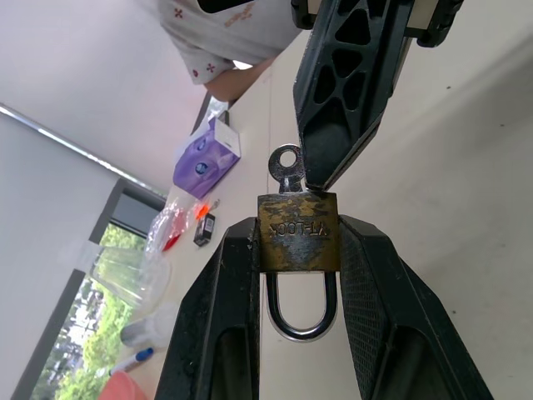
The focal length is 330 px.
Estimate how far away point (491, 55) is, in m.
0.252
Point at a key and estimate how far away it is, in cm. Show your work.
Pixel: (288, 166)
Edge pixels: (268, 170), (303, 167)
Size in pixels = sqrt((303 - 268)^2 + (170 - 167)^2) = 35 px
Real size ≈ 1.1 cm
Distance from the camera = focal length * real size / size in pixels = 330 * 1.1 / 35 = 10.4 cm
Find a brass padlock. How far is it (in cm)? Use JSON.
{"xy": [297, 233], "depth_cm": 9.4}
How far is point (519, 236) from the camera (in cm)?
17.7
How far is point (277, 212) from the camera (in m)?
0.096
